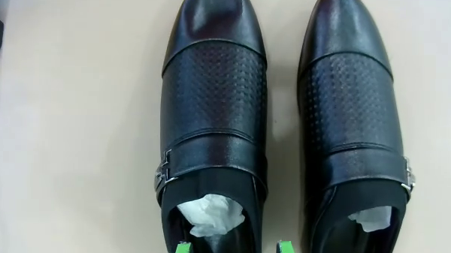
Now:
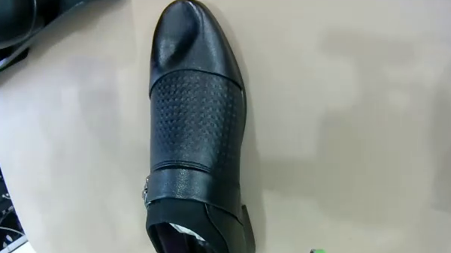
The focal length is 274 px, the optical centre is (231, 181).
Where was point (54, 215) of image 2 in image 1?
out of view
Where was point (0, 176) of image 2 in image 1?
out of view
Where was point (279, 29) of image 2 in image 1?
[83, 98]
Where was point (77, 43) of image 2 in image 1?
out of view
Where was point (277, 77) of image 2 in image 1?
[79, 137]
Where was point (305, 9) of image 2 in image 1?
[102, 81]
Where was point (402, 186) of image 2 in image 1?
hidden
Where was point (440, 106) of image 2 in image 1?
hidden
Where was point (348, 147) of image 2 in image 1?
[129, 197]
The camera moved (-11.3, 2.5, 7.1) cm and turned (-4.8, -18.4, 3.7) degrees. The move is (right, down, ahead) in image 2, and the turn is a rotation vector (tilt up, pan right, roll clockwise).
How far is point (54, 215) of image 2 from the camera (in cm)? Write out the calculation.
Match in image 1: out of view, so can't triangulate
Depth ~ 41.9 cm
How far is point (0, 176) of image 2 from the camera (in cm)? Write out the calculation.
Match in image 1: out of view, so can't triangulate
Depth ~ 196.3 cm
